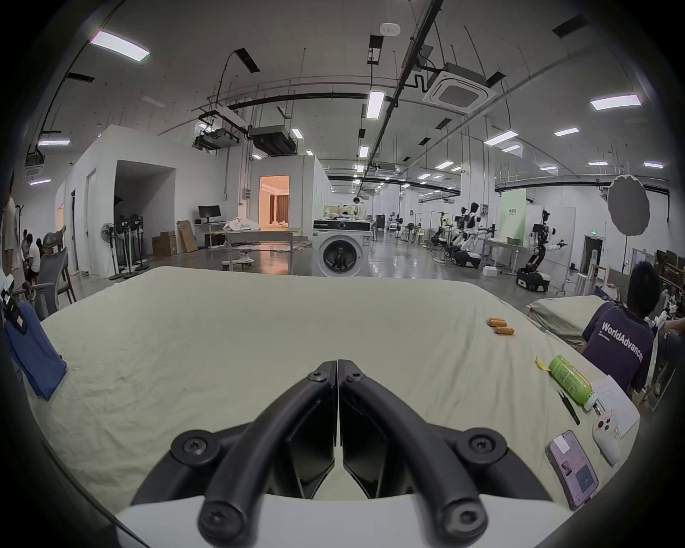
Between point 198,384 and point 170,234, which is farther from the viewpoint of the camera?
point 170,234

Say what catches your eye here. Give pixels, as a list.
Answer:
- shirt [33, 351]
- green can [569, 380]

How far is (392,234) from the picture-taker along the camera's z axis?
7649 mm

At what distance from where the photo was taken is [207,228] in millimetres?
5323

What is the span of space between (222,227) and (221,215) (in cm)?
43.0

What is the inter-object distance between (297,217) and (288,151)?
2337mm

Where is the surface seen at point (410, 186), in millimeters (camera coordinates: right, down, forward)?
(2751, -3570, 7435)

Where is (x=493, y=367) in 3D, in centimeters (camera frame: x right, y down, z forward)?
(35.2, 21.7, 35.5)

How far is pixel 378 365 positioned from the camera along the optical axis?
15.71 inches

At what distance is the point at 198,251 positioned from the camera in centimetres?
475.1

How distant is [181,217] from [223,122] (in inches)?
132.10

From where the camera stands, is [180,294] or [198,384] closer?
[198,384]

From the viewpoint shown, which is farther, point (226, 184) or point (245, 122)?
point (226, 184)

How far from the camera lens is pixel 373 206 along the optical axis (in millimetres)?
7792

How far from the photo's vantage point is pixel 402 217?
7.758 metres

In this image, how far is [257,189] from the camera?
6.449 meters

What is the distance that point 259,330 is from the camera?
502 millimetres

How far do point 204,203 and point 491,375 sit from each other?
7.074 m
